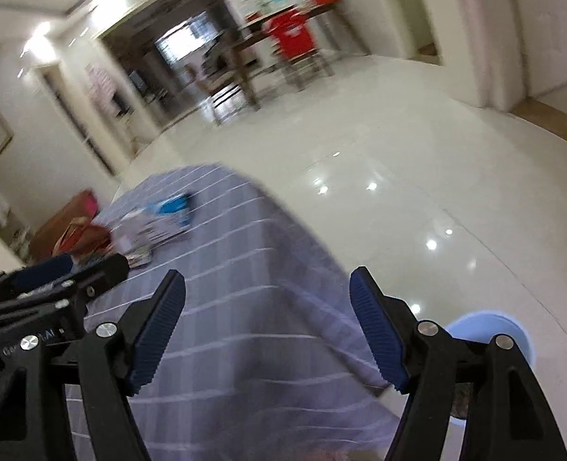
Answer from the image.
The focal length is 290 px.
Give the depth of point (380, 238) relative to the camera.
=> roughly 108.0cm
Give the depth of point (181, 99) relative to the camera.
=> roughly 446.5cm
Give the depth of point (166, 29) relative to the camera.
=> roughly 372.6cm
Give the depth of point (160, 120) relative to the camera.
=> roughly 433.5cm
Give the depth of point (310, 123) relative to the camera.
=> roughly 203.0cm
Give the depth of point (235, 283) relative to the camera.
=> roughly 25.2cm
